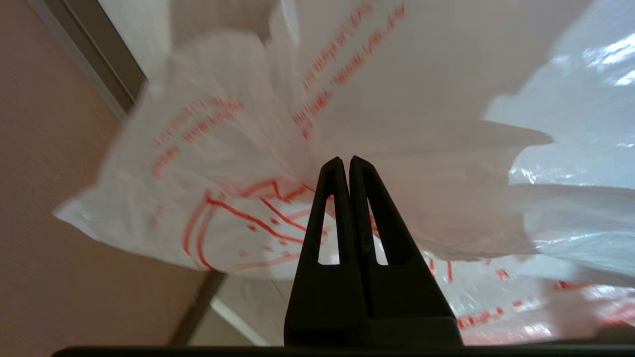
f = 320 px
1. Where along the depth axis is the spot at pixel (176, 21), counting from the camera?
24.4 cm.
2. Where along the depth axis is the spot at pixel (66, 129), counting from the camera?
24.2 cm.
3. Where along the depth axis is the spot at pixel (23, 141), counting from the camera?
21.8 cm.
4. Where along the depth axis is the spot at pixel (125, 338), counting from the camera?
28.1 cm.
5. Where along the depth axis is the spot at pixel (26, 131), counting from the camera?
22.0 cm.
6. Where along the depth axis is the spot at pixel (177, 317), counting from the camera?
33.1 cm.
